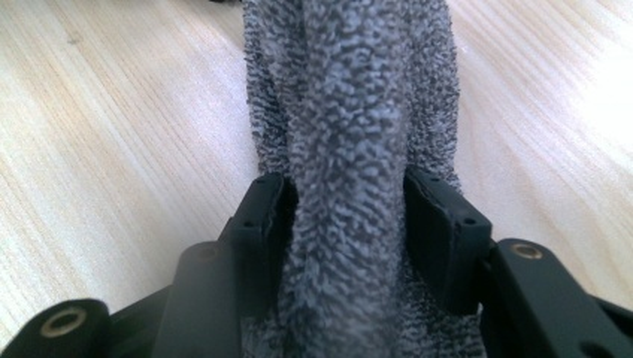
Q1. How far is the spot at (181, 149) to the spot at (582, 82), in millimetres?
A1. 172 millimetres

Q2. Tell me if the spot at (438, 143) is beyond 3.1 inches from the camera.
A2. yep

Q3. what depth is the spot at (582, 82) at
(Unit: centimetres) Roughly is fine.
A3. 14 centimetres

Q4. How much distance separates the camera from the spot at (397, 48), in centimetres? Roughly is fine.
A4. 8 centimetres

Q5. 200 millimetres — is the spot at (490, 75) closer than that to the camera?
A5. yep

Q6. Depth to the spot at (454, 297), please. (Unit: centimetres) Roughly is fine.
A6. 7 centimetres

